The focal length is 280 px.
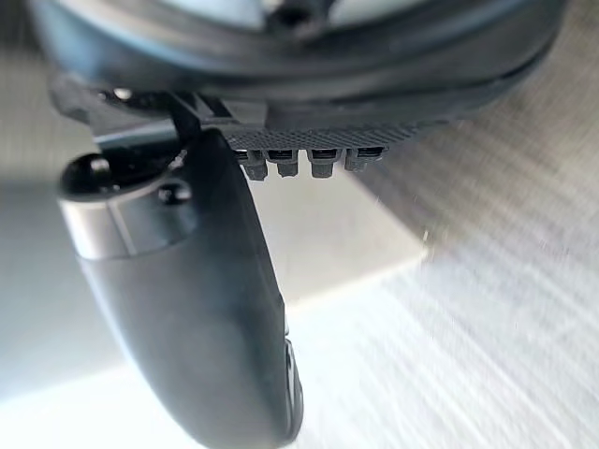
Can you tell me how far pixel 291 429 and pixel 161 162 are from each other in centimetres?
7.5

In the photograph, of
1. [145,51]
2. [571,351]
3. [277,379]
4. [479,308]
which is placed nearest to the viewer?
[145,51]

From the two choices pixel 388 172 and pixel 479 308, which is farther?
pixel 388 172

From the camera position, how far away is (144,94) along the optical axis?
0.051 m

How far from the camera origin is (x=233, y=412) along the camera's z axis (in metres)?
0.065

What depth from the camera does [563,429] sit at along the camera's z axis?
1.749 feet

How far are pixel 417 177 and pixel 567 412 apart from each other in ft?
1.814

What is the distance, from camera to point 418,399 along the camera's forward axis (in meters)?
0.758

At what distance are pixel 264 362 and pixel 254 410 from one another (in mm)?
13

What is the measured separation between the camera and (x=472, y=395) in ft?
2.154

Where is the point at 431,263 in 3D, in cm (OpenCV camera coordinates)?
(31.4, 8.2, 69.0)

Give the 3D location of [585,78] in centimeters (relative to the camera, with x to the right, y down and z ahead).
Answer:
(47.2, -25.3, 45.6)

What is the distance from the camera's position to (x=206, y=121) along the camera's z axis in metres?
0.060

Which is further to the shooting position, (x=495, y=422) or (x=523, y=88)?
(x=495, y=422)

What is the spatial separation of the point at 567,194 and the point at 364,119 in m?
0.631

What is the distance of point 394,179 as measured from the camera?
0.733m

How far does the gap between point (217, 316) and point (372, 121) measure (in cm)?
5.2

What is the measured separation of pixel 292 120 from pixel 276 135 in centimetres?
1.1

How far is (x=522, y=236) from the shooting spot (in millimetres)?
550

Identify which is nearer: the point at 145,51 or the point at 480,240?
the point at 145,51

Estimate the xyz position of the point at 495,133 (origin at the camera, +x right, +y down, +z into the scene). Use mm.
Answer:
(384, -192, 562)

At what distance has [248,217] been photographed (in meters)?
0.061

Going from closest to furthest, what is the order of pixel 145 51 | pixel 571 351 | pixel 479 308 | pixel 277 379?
pixel 145 51 < pixel 277 379 < pixel 571 351 < pixel 479 308
